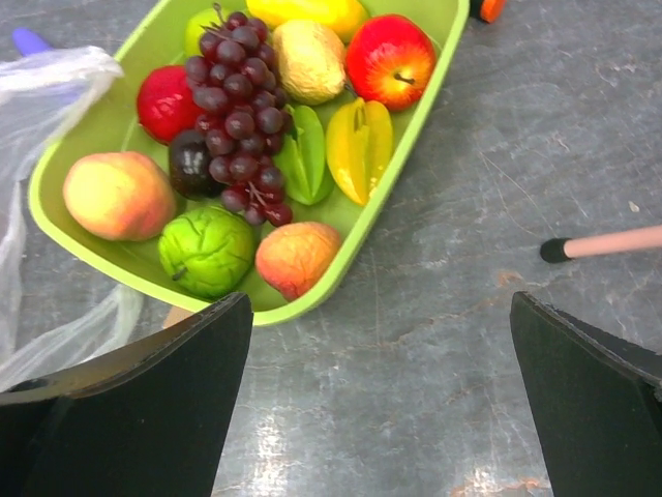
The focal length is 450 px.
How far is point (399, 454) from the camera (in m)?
0.32
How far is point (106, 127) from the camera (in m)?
0.39
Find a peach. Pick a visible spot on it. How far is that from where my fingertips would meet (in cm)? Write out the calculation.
Where the fingertips would meet: pixel (381, 301), depth ≈ 14.9 cm
Peach: pixel (120, 201), depth ≈ 34.1 cm
Forward = object depth - fingertip depth = 34.1 - 14.9 = 19.2 cm
Right of the fingertips ≈ -20.2 cm
Down from the fingertips ≈ -5.5 cm
Distance = sqrt(forward^2 + right^2 + down^2) = sqrt(19.2^2 + (-20.2)^2 + (-5.5)^2) = 28.4 cm
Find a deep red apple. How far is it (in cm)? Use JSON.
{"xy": [391, 51], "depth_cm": 36.8}
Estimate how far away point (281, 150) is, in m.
0.37
